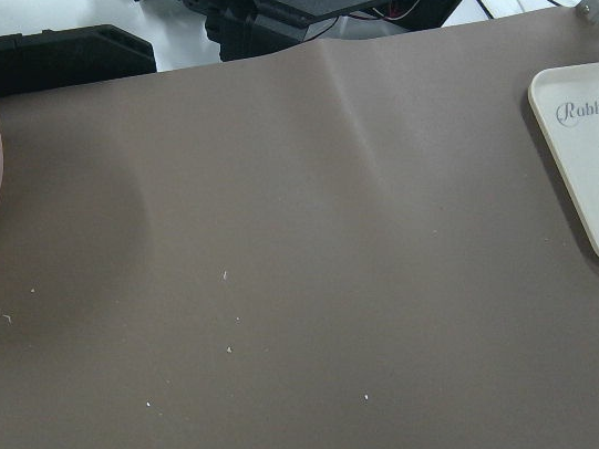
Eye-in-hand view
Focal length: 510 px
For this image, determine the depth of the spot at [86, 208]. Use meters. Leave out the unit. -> 0.415
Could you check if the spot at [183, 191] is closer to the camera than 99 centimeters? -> Yes.
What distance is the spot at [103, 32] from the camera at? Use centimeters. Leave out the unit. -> 42.5
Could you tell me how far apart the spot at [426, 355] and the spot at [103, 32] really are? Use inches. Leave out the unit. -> 14.8
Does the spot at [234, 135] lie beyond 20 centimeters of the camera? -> Yes.
